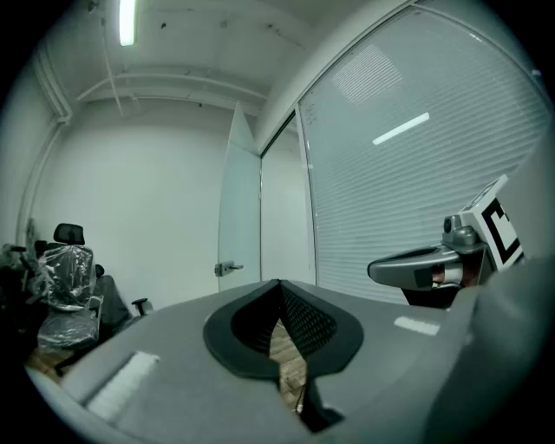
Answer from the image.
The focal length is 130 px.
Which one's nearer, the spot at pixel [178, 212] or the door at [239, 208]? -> The door at [239, 208] is closest.
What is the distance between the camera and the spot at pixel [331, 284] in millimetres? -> Approximately 575 millimetres.
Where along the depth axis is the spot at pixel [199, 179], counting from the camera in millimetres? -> Estimated at 1358 millimetres.
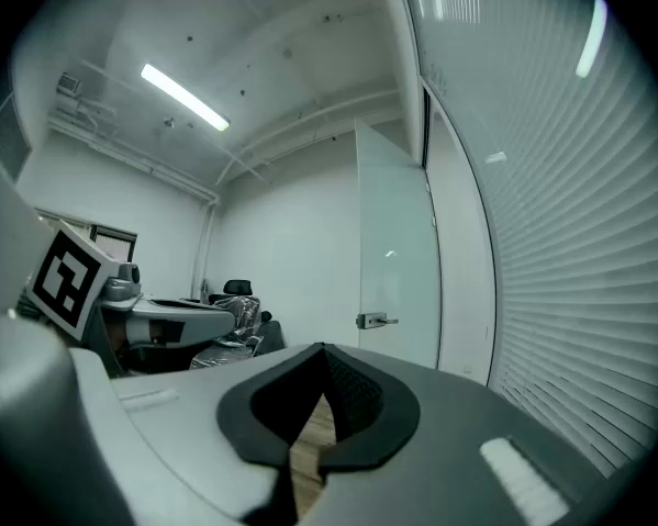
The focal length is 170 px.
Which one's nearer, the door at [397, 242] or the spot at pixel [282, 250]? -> The door at [397, 242] is closest.
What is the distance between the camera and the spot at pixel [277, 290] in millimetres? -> Approximately 1930 millimetres.
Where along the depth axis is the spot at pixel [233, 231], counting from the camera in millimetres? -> Estimated at 2439 millimetres.
